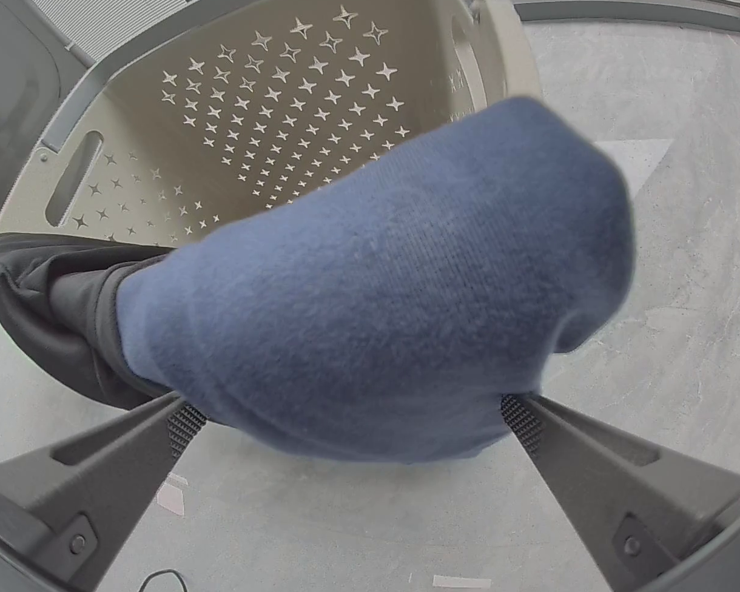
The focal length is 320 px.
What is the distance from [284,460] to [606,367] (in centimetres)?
42.2

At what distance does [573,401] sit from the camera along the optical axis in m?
0.339

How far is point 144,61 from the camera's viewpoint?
213 mm

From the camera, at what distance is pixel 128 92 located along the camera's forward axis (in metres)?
0.234

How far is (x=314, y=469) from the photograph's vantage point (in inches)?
15.42

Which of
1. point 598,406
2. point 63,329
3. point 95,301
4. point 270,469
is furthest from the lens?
point 270,469

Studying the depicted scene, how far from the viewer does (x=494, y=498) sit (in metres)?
0.333

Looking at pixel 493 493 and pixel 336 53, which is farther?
pixel 493 493

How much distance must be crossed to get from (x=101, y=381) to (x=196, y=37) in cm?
29.7

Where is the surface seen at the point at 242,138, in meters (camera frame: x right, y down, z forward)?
(-0.155, -0.188, 0.331)

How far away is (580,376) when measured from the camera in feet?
1.128

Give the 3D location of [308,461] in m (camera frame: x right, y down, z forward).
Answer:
(-0.077, 0.220, 0.396)

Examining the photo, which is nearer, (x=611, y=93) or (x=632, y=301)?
(x=632, y=301)

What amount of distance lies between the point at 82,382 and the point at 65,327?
4.3cm

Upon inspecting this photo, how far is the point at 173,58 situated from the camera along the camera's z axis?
0.712ft

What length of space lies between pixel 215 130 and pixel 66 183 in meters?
0.180

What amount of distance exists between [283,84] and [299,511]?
0.509 metres

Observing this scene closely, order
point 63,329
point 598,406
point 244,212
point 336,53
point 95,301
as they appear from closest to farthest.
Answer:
point 95,301 < point 63,329 < point 336,53 < point 598,406 < point 244,212

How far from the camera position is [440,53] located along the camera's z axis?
0.185 m

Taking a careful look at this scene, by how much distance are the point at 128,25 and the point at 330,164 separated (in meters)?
0.834

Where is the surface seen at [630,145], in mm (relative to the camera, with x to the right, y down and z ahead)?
(436, -222, 392)

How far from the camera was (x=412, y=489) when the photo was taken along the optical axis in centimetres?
35.9

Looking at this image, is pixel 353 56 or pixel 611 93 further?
pixel 611 93
